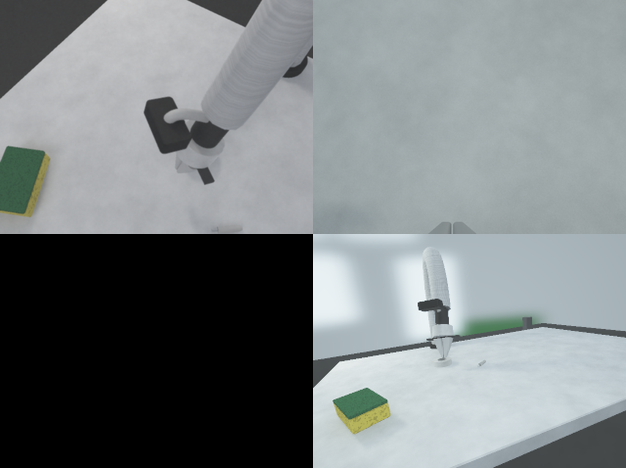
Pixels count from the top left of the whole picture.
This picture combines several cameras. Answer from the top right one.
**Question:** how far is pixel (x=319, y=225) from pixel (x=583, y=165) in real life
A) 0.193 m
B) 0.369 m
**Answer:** A) 0.193 m

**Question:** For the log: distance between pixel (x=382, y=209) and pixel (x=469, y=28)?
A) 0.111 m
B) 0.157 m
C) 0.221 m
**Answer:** B) 0.157 m

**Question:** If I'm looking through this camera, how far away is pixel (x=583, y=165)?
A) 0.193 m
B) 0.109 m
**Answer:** A) 0.193 m

